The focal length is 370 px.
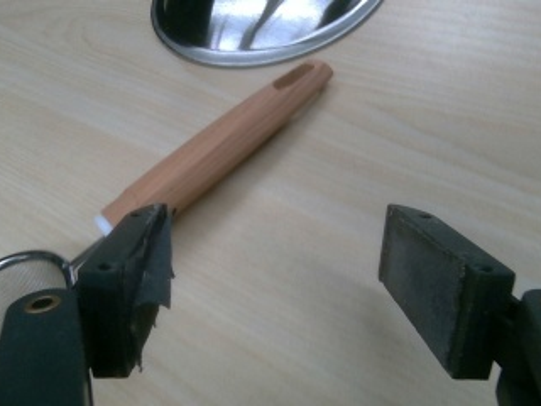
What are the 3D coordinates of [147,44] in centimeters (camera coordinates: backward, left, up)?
(-21.3, 7.3, 9.4)

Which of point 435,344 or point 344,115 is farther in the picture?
point 344,115

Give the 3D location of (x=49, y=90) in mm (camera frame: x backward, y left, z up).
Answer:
(-210, 133, 68)

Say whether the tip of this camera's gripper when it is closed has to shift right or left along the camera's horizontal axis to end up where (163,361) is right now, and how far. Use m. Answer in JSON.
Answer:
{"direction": "left", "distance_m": 0.039}

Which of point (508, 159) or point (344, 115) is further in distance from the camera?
point (344, 115)

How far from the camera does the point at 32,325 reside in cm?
5.5

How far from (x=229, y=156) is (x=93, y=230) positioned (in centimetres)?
7.2

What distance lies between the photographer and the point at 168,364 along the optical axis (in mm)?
131

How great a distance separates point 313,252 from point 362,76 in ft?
0.291

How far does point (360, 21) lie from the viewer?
18.8 cm

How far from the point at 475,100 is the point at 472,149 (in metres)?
0.025

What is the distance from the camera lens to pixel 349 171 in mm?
155

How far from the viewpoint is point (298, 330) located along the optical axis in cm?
13.0

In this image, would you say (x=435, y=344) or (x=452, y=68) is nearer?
(x=435, y=344)

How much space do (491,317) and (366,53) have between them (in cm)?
14.5

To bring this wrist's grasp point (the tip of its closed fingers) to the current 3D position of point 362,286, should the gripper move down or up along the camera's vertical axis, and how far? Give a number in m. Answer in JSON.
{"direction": "down", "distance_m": 0.023}

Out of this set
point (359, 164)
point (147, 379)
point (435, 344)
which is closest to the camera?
point (435, 344)

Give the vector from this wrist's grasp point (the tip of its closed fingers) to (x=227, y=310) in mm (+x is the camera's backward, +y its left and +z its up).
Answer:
(-24, 16, -34)

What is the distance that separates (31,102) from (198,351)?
180 millimetres

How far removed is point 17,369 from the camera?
4.7 cm

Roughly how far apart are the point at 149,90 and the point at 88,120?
0.122ft

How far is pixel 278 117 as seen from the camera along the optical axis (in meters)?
0.156

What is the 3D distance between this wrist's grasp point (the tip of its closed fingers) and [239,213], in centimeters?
4.3

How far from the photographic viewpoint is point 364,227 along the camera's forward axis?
143mm

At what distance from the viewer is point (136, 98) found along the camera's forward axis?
0.636ft

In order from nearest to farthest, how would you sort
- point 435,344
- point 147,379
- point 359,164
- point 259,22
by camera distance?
1. point 435,344
2. point 147,379
3. point 359,164
4. point 259,22

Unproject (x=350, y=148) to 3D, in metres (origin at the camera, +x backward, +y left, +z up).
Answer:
(-0.159, -0.034, 0.023)
